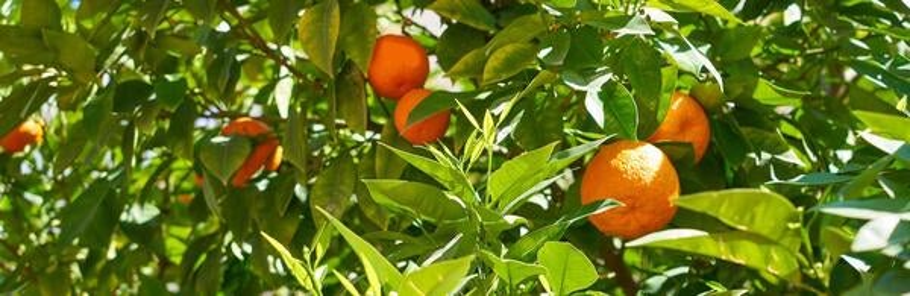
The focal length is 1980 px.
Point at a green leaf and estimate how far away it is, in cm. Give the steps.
Location: (728, 249)
Endpoints: (627, 243), (798, 263)
Span in pixels = √((798 − 627)² + (263 − 243)²) = 172 px
Real span ≈ 10.5 cm
Distance = focal length × real span / span in pixels = 1980 × 10.5 / 172 = 120.9 cm
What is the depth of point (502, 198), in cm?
135.9
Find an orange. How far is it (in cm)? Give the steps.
Location: (631, 188)
Endpoints: (608, 144), (652, 231)
Span in pixels = √((652 − 608)² + (231 − 144)²) = 97 px
Real span ≈ 7.4 cm
Distance = focal length × real span / span in pixels = 1980 × 7.4 / 97 = 151.1 cm
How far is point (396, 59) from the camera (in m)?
1.756
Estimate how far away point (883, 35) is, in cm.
186.0
